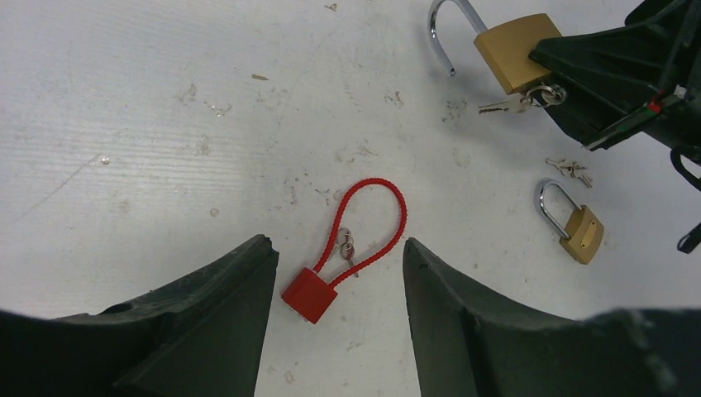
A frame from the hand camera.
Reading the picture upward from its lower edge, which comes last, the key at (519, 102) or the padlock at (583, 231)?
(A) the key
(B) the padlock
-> A
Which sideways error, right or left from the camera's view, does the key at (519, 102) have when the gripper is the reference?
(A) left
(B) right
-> B
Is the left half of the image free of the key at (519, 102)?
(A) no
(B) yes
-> B
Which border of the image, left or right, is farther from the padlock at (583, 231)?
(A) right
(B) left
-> B
